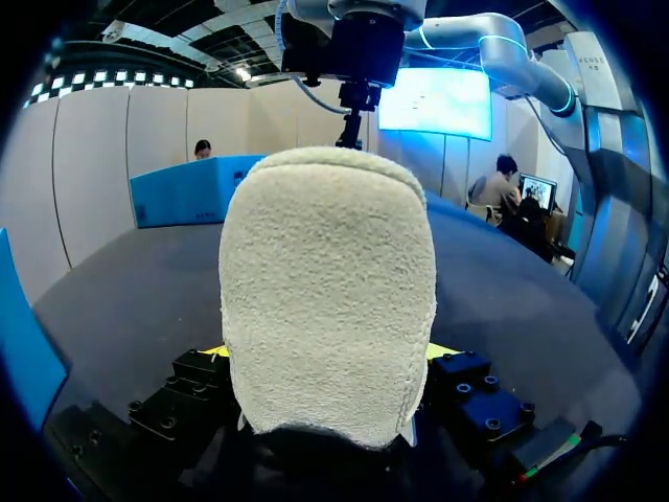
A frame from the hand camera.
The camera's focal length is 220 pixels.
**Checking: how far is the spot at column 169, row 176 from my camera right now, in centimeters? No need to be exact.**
37cm

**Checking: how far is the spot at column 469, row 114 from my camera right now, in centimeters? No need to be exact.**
126cm

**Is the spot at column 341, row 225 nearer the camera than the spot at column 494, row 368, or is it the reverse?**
the spot at column 341, row 225

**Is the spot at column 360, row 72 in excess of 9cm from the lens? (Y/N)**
Y

